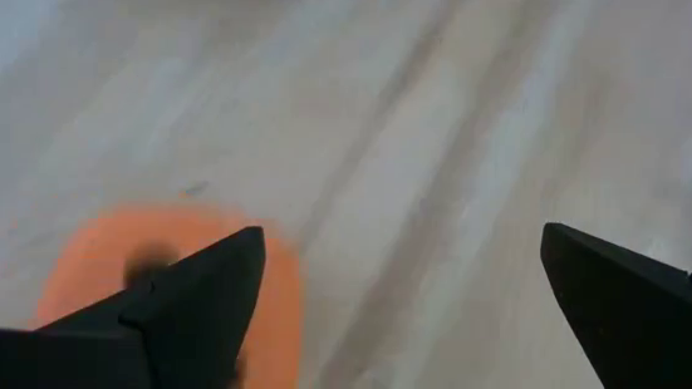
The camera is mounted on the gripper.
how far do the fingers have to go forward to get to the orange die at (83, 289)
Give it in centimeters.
Approximately 6.7 cm
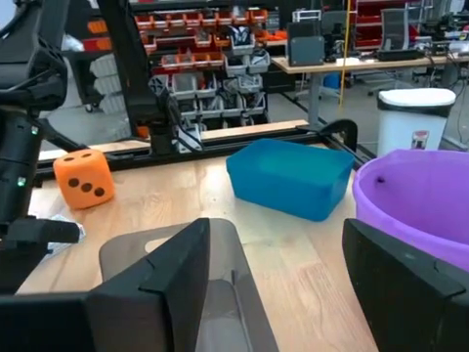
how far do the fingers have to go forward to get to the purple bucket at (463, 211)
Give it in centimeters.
Approximately 21.0 cm
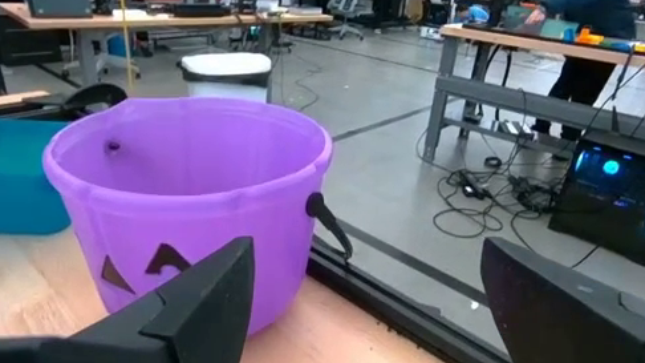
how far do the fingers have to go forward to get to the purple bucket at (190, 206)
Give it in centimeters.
Approximately 9.8 cm
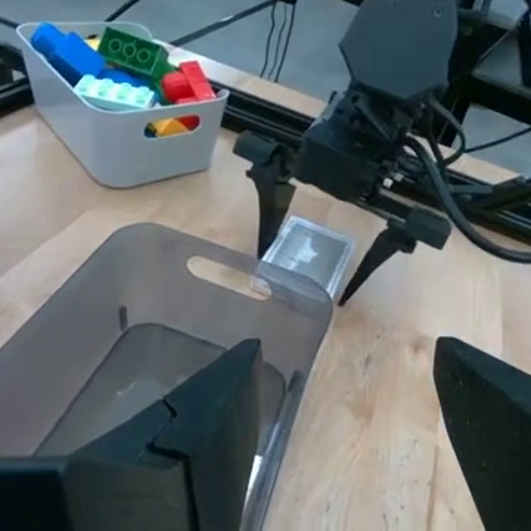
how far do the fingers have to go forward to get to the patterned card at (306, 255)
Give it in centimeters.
Approximately 30.0 cm
